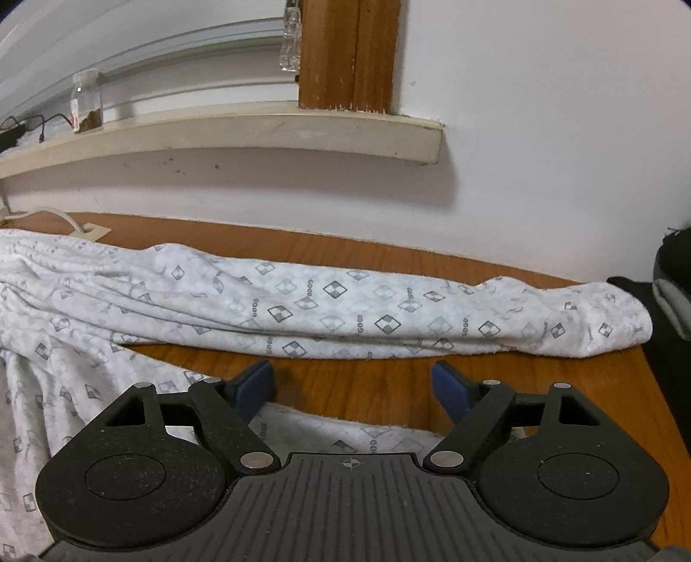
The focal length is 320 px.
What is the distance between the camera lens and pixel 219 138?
0.22 metres

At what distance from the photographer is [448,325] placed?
17.1 centimetres

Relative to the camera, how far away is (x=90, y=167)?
286mm

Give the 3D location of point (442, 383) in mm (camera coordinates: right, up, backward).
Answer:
(36, -39, -124)

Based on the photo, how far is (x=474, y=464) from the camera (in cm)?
5.5

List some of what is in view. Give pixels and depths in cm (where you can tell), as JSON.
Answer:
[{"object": "small jar", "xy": [87, 102]}, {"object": "windowsill", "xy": [242, 134], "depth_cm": 21.6}]

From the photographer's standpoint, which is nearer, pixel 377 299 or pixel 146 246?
pixel 377 299

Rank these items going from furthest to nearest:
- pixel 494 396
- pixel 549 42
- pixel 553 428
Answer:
1. pixel 549 42
2. pixel 494 396
3. pixel 553 428

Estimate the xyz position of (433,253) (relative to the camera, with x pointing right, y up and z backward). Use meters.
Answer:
(0.070, 0.029, -0.277)

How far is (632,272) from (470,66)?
0.27 meters

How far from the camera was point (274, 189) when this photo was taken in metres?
0.28

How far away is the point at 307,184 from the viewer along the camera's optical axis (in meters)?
0.27

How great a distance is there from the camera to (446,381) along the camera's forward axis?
120mm

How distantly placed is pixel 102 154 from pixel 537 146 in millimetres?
400

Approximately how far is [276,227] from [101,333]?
0.608 feet

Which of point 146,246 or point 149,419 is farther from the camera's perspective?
point 146,246

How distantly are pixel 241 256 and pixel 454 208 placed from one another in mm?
180

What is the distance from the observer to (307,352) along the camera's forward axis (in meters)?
0.17
